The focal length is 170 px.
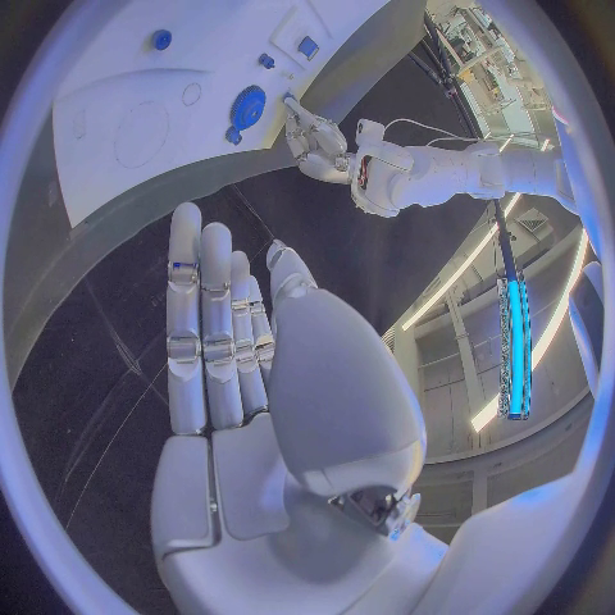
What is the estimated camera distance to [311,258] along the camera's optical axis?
106.1 cm

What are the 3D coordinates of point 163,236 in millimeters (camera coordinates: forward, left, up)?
(602, 620, 254)

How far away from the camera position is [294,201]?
0.915 meters

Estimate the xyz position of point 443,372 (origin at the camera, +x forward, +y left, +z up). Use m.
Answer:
(1.985, -2.127, -0.783)

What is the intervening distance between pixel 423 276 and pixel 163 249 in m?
1.542

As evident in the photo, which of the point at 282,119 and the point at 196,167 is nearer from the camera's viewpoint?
the point at 196,167

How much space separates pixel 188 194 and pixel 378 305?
1218 millimetres

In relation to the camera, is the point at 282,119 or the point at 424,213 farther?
the point at 424,213

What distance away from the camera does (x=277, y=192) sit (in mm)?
896

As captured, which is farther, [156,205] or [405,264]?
[405,264]

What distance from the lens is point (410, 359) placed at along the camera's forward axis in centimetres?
209.1

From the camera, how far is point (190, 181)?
21.7cm

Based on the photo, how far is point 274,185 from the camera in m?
0.876

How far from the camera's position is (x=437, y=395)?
1.915 m

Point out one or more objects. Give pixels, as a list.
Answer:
- board (127,115)

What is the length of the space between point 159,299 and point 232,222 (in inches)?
19.45

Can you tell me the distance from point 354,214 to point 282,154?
625 mm

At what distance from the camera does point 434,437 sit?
5.473 feet
